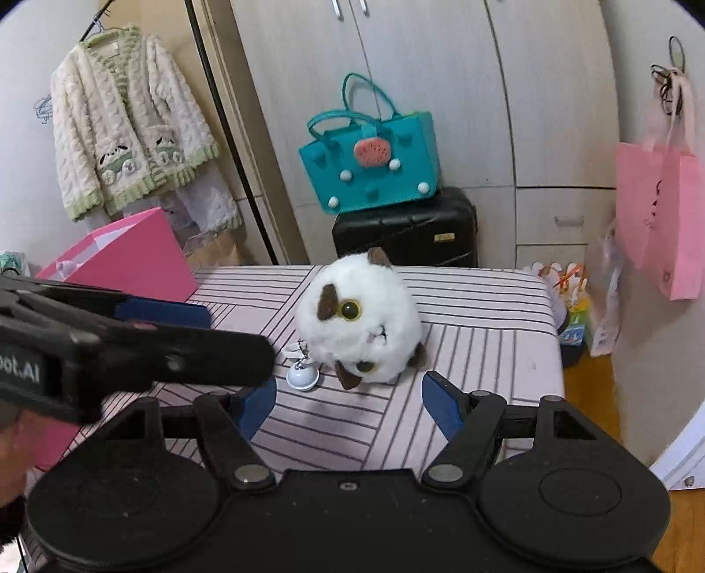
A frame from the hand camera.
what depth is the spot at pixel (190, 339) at ~8.5 cm
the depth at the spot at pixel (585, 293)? ~79.9 cm
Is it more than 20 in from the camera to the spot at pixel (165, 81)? Yep
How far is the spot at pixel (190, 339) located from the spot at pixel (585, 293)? ~104.3 cm
